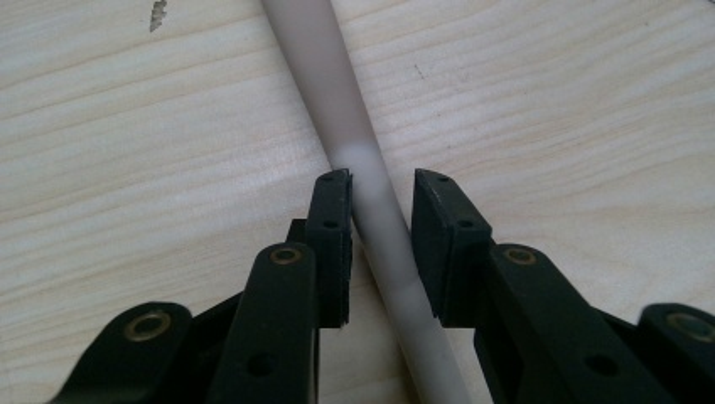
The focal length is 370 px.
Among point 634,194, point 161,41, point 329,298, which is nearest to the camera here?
point 329,298

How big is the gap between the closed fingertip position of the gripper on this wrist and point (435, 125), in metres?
0.039

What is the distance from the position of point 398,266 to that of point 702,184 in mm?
106

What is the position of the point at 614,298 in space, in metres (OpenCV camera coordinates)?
(0.080, 0.030, 0.112)

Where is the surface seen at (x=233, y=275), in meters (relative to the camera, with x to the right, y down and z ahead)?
(-0.040, 0.025, 0.121)

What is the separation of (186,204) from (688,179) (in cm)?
16.7

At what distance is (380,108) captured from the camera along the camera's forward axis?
12.8 cm

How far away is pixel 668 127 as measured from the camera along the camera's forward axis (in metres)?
0.121

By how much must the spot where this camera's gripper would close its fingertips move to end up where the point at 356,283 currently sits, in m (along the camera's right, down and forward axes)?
(-0.010, 0.020, 0.006)

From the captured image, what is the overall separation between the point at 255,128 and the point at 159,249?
0.175 ft

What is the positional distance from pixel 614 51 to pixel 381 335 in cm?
12.6

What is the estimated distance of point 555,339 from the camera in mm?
53

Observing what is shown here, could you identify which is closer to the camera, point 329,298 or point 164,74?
point 329,298

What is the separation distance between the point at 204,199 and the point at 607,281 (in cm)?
13.4

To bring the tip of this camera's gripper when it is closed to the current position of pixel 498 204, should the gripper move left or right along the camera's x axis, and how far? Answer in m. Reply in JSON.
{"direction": "right", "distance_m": 0.036}

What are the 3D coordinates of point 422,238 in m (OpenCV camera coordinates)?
(0.017, 0.009, 0.091)

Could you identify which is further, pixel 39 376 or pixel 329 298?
pixel 39 376

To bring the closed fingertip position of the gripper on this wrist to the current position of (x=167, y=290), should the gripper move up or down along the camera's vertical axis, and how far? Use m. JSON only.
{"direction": "down", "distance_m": 0.023}

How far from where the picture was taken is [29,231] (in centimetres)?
12.9

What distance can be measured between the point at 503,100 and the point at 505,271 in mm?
79

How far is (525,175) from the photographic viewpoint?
0.396 feet

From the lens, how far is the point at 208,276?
122 millimetres

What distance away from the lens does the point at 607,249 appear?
11.5 centimetres

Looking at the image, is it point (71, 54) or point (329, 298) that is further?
point (71, 54)

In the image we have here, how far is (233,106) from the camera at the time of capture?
0.132 meters

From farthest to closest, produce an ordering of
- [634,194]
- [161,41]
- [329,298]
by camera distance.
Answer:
[161,41]
[634,194]
[329,298]

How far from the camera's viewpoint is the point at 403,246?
0.308ft
